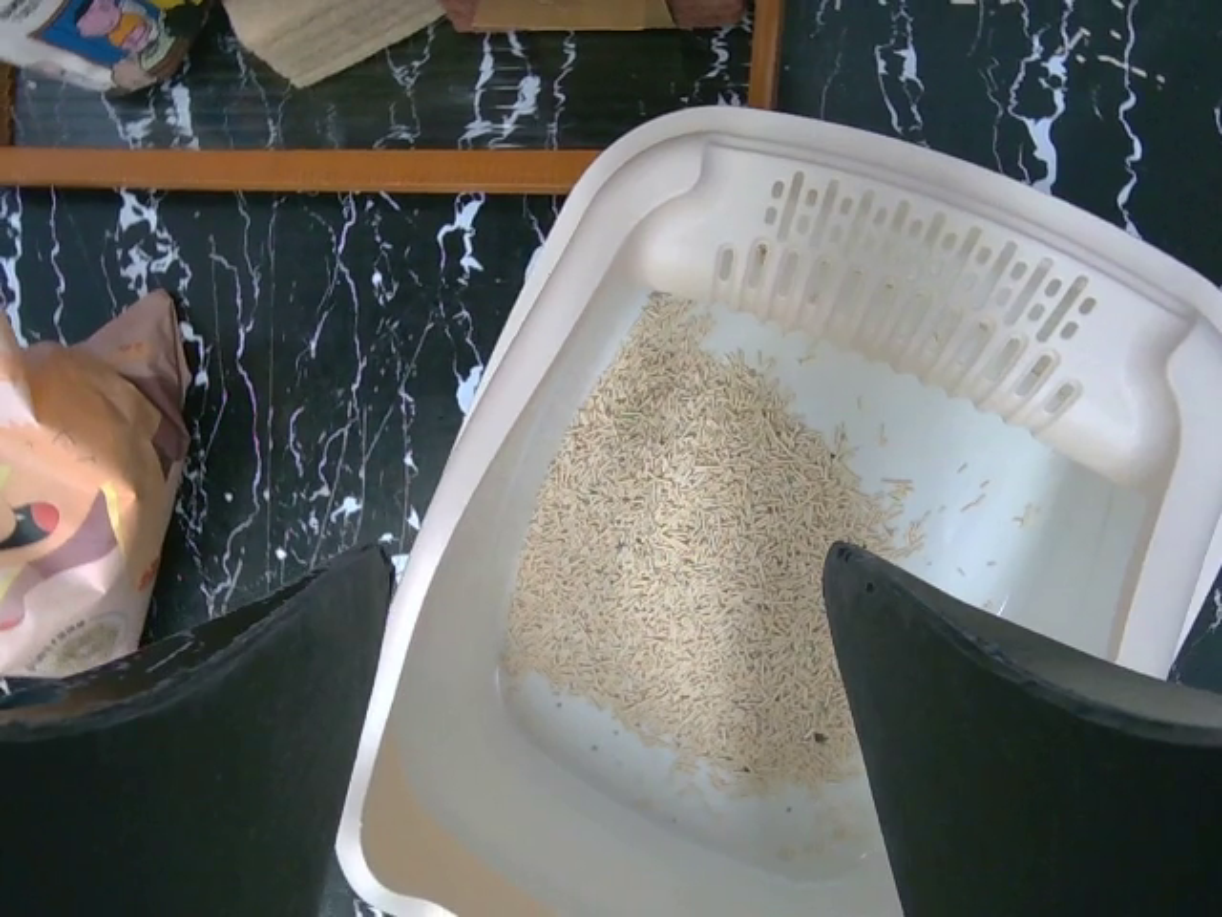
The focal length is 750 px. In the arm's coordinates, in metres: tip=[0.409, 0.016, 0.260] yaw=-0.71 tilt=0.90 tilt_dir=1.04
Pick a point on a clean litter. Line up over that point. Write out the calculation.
Clean litter: at (688, 553)
Spot straight below the gripper: (717, 507)
Offset right in the image ≈ -0.015 m
Offset up in the image ≈ -0.024 m
Image right, in the arm's axes = (cos(yaw), sin(yaw)) = (cos(-0.71), sin(-0.71)) = (0.758, -0.652)
Image up, in the arm's axes = (-sin(yaw), cos(yaw)) = (0.652, 0.758)
Move = offset right × image right + offset up × image up = -0.015 × (0.758, -0.652) + (-0.024) × (0.652, 0.758) = (-0.027, -0.008) m
Target = tip + move = (0.409, 0.016) + (-0.027, -0.008) = (0.382, 0.008) m
Length of the move = √((-0.027)² + (-0.008)²) = 0.028 m
Lined up to begin with (within 0.02 m)? 0.028 ≥ 0.02, so no
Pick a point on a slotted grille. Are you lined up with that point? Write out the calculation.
Slotted grille: at (936, 285)
Spot straight below the gripper: (717, 507)
Offset right in the image ≈ 0.089 m
Offset up in the image ≈ 0.085 m
Image right, in the arm's axes = (cos(yaw), sin(yaw)) = (cos(-0.71), sin(-0.71)) = (0.758, -0.652)
Image up, in the arm's axes = (-sin(yaw), cos(yaw)) = (0.652, 0.758)
Move = offset right × image right + offset up × image up = 0.089 × (0.758, -0.652) + 0.085 × (0.652, 0.758) = (0.123, 0.006) m
Target = tip + move = (0.409, 0.016) + (0.123, 0.006) = (0.532, 0.022) m
Length of the move = √(0.123² + 0.006²) = 0.123 m
Lined up (within 0.02 m)? 0.123 ≥ 0.02, so no
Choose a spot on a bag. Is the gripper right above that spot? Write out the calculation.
Bag: at (75, 499)
Spot straight below the gripper: (717, 507)
Offset right in the image ≈ -0.326 m
Offset up in the image ≈ 0.008 m
Image right, in the arm's axes = (cos(yaw), sin(yaw)) = (cos(-0.71), sin(-0.71)) = (0.758, -0.652)
Image up, in the arm's axes = (-sin(yaw), cos(yaw)) = (0.652, 0.758)
Move = offset right × image right + offset up × image up = -0.326 × (0.758, -0.652) + 0.008 × (0.652, 0.758) = (-0.242, 0.219) m
Target = tip + move = (0.409, 0.016) + (-0.242, 0.219) = (0.167, 0.235) m
Length of the move = √((-0.242)² + 0.219²) = 0.326 m
Lined up (within 0.02 m)? 0.326 ≥ 0.02, so no
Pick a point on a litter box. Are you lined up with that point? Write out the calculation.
Litter box: at (571, 304)
Spot straight below the gripper: (717, 507)
Offset right in the image ≈ -0.046 m
Offset up in the image ≈ 0.082 m
Image right, in the arm's axes = (cos(yaw), sin(yaw)) = (cos(-0.71), sin(-0.71)) = (0.758, -0.652)
Image up, in the arm's axes = (-sin(yaw), cos(yaw)) = (0.652, 0.758)
Move = offset right × image right + offset up × image up = -0.046 × (0.758, -0.652) + 0.082 × (0.652, 0.758) = (0.019, 0.092) m
Target = tip + move = (0.409, 0.016) + (0.019, 0.092) = (0.428, 0.108) m
Length of the move = √(0.019² + 0.092²) = 0.094 m
Lined up (within 0.02 m)? 0.094 ≥ 0.02, so no
